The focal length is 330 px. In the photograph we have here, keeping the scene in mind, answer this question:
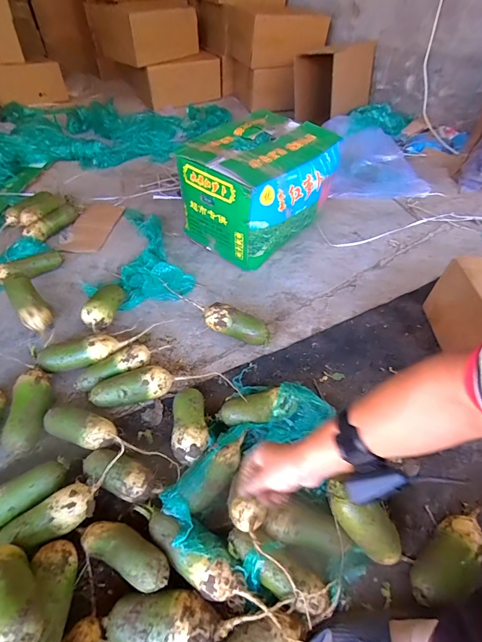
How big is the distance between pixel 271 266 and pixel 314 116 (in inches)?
41.65

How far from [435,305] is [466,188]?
0.677 metres

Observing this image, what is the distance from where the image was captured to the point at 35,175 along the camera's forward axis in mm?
1297

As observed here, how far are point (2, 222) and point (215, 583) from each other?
1.188 metres

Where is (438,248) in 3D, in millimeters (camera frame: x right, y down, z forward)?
(628, -230, 1054)

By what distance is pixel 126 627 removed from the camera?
1.504ft

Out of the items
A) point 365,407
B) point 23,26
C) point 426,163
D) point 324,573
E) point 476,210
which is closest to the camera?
point 365,407

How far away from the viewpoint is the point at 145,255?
100.9 cm

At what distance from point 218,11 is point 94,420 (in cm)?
176.1

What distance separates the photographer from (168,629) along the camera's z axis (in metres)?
0.452

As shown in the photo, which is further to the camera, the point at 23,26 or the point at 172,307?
the point at 23,26

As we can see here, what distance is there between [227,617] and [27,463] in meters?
0.467

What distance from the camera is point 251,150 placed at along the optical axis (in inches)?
36.38

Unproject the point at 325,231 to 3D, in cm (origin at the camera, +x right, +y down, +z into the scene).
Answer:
(28.5, -30.3, 111.7)

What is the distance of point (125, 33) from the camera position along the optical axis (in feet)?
4.777

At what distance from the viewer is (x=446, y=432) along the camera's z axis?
36.4 centimetres

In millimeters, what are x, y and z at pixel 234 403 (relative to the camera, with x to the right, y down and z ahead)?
(-14, 171, 688)

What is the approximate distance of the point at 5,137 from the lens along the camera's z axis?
1.252 meters

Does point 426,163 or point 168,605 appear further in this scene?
point 426,163

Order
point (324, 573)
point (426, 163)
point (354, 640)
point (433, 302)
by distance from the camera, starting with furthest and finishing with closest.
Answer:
point (426, 163), point (433, 302), point (324, 573), point (354, 640)

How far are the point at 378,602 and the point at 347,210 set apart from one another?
110.1 centimetres

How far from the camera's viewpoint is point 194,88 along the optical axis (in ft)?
5.391

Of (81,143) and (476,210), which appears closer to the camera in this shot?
(476,210)
